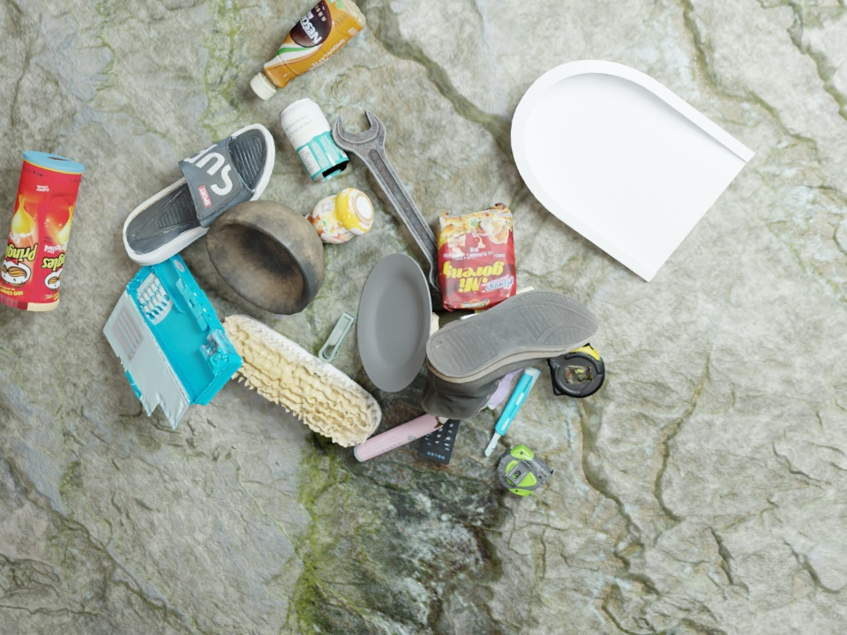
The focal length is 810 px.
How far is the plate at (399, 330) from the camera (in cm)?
103.9
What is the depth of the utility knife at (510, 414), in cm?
108.5
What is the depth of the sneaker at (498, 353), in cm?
100.3
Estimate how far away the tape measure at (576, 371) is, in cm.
103.9
